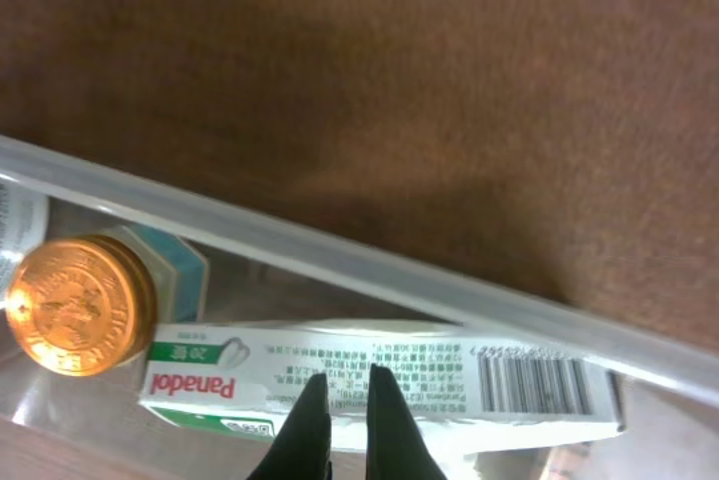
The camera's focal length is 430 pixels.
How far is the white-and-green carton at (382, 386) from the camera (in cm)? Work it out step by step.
Physical size ~ 12.5 cm
Edges: (147, 370), (618, 403)
Apparent size = sqrt((618 - 147)**2 + (403 - 370)**2) = 472 px
Depth = focal length * physical size / apparent size = 430 * 12.5 / 472 = 11.4 cm
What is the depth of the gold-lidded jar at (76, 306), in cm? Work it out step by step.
Physical size ~ 4.1 cm
Edges: (8, 317), (155, 295)
Apparent size = sqrt((155 - 8)**2 + (317 - 295)**2) = 149 px
Depth = focal length * physical size / apparent size = 430 * 4.1 / 149 = 11.8 cm
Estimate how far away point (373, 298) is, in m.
0.17
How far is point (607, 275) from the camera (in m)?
0.16
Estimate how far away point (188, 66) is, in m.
0.17
